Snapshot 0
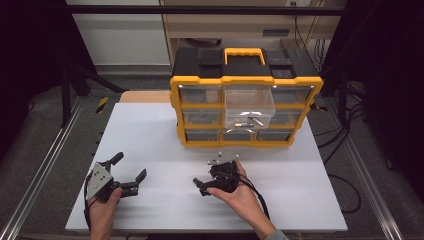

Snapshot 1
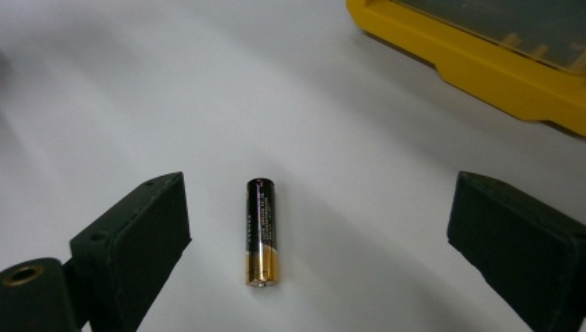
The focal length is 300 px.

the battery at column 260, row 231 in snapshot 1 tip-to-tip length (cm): 4.8
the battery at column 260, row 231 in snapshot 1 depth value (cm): 13.3
